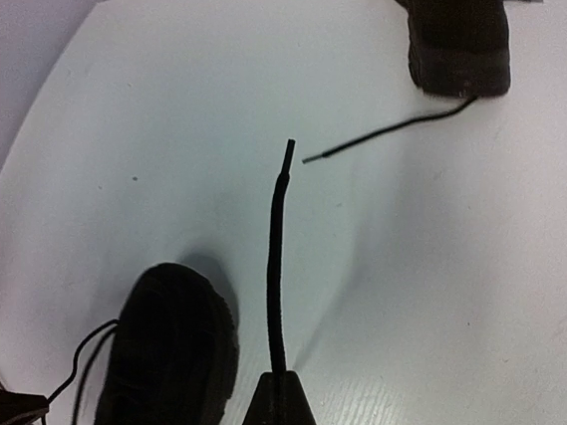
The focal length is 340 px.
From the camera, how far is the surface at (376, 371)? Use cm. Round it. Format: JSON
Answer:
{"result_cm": 22}
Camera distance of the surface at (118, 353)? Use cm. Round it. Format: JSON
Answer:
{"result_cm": 22}
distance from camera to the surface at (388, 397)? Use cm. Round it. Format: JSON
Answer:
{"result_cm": 22}
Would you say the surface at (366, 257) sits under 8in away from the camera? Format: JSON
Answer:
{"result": false}
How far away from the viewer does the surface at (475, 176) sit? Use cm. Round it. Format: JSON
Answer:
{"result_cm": 24}
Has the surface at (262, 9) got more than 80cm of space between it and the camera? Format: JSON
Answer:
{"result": false}
